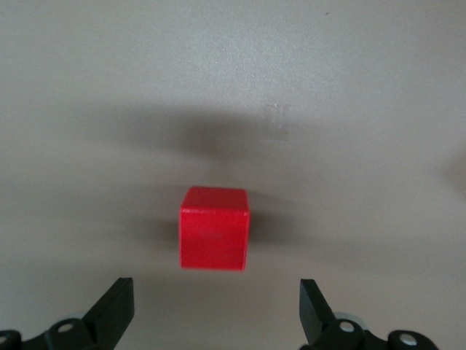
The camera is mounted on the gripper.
Let's figure out how wide the red block seen at (214,214) is. In metres, please. Roughly is fine. Digits only.
0.05

Report the depth value at the red block seen at (214,214). In metres, please. Roughly is fine. Digits only.
0.20

